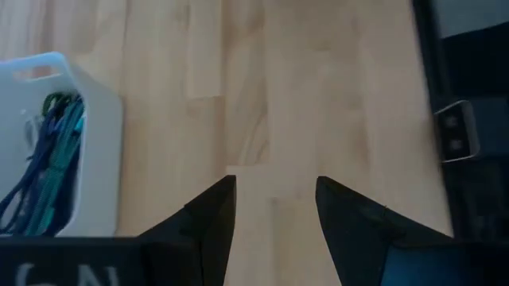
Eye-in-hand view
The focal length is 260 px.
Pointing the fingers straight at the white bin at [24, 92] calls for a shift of 11.1 inches left and 0.5 inches up.
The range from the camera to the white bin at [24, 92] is 11.7 inches.
